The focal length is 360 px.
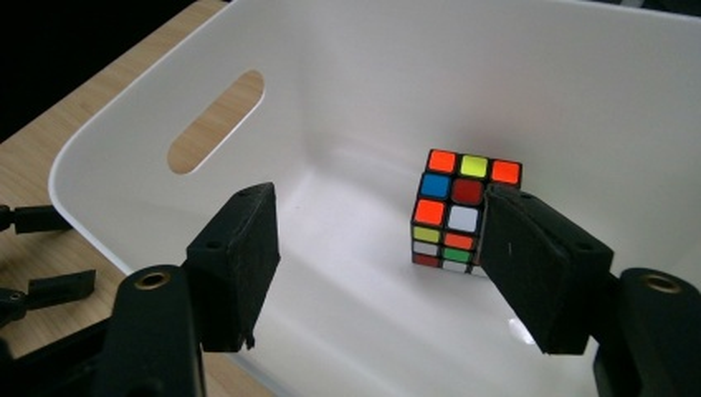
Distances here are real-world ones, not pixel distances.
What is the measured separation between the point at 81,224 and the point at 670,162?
0.256 meters

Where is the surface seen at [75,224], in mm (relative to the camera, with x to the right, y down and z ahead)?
(-99, 9, 129)

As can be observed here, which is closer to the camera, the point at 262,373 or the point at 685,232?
the point at 262,373

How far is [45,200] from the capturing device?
350 millimetres

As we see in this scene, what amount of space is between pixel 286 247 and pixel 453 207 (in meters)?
0.132

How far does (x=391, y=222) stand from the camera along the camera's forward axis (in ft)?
0.892

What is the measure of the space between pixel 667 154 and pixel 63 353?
0.233m

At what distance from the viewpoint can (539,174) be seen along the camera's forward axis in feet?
0.729

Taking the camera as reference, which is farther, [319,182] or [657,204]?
[319,182]

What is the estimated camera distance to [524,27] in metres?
0.169

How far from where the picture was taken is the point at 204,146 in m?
0.352

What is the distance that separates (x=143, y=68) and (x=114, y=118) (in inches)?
13.53

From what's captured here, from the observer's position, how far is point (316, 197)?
0.964 ft

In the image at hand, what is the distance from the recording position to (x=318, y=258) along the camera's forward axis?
0.872ft

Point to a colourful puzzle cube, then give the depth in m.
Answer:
(457,212), 0.202 m

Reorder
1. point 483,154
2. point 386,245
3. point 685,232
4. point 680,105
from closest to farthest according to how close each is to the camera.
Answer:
point 680,105 < point 685,232 < point 483,154 < point 386,245

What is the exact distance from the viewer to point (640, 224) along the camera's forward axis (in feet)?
0.643

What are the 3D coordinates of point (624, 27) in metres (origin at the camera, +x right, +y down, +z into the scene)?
(0.114, -0.071, 0.148)
